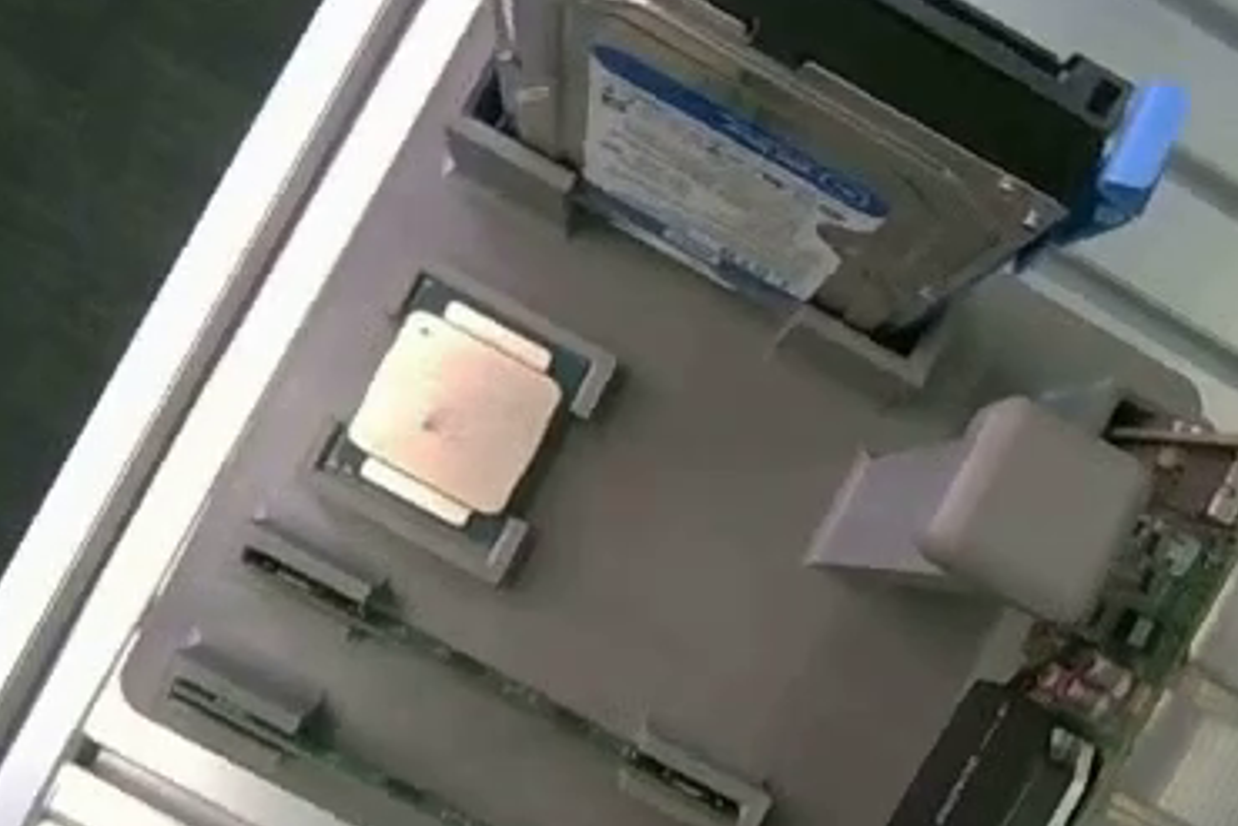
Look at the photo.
- In terms of the image's left and right, which way does the hard drive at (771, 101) go to reach the square silver processor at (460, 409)?
- left
- From the camera's point of view, does the hard drive need to move closer or farther to get to the square silver processor?
- farther
- Is the square silver processor too wide relative to a 10 cm gripper opening? Answer yes or no.
- no
- quick one: in the image, would the square silver processor go down or up to get to the hard drive?
- up
